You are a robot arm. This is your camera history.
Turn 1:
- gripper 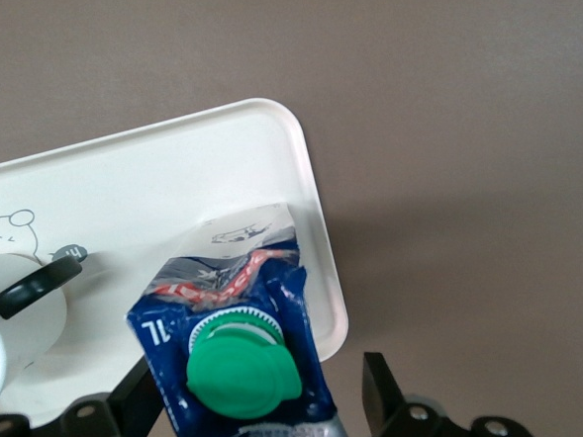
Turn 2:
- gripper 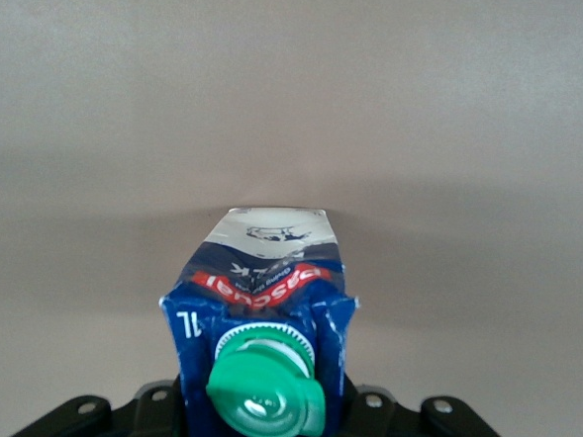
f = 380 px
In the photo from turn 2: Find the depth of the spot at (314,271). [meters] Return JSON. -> {"result_m": 0.128}
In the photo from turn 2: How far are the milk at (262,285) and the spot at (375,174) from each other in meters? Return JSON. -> {"result_m": 0.198}
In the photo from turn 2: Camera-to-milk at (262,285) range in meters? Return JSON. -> {"result_m": 0.126}
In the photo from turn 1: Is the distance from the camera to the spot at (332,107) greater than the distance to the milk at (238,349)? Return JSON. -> {"result": true}
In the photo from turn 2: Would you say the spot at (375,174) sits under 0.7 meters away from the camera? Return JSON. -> {"result": true}
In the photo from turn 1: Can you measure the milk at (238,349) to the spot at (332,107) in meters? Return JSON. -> {"result_m": 0.232}
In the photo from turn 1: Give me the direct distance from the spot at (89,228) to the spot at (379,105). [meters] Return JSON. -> {"result_m": 0.247}
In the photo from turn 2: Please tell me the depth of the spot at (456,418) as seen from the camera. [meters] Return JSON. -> {"result_m": 0.098}
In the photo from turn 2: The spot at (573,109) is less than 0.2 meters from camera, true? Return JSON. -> {"result": false}
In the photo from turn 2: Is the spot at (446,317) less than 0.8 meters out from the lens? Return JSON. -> {"result": true}
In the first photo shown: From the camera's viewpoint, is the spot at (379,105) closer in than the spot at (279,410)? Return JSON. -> {"result": false}
